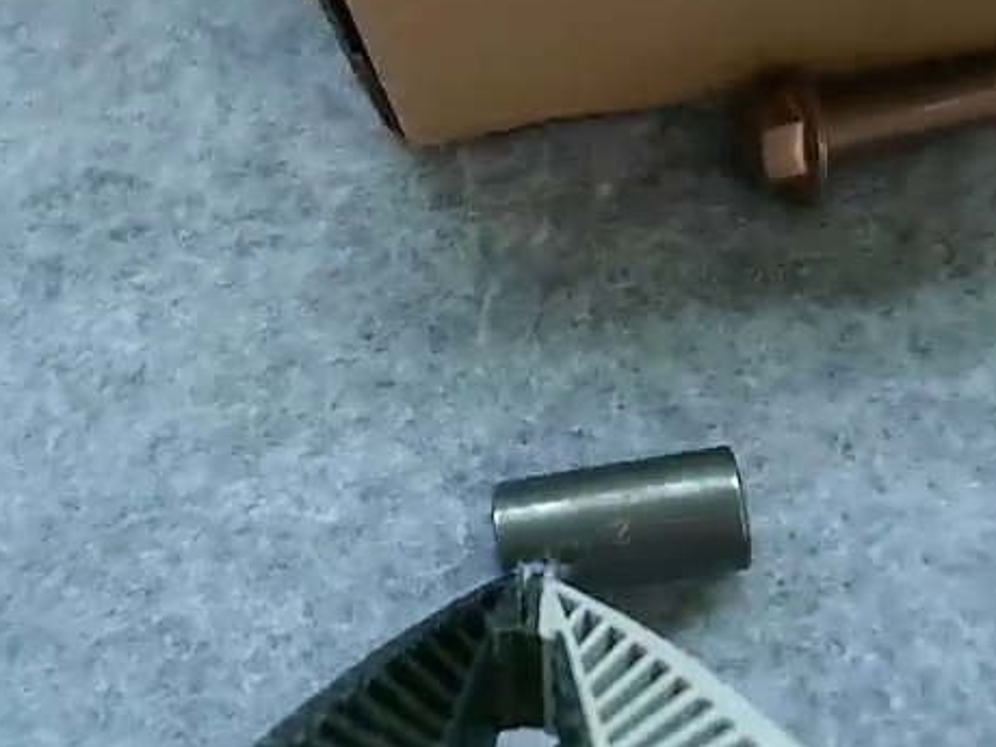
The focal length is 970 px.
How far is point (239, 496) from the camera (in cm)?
15.1
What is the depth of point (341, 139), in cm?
16.6
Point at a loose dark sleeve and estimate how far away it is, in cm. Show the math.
Pixel: (622, 520)
Opposite edges: (494, 544), (743, 506)
Span in pixels = sqrt((743 - 494)^2 + (544 - 506)^2) = 252 px
Actual span: about 3.4 cm
Distance = focal length * actual span / span in pixels = 970 * 3.4 / 252 = 13.1 cm
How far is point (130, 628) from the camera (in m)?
0.148
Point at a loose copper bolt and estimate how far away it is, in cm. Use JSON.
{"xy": [966, 92], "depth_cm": 14.9}
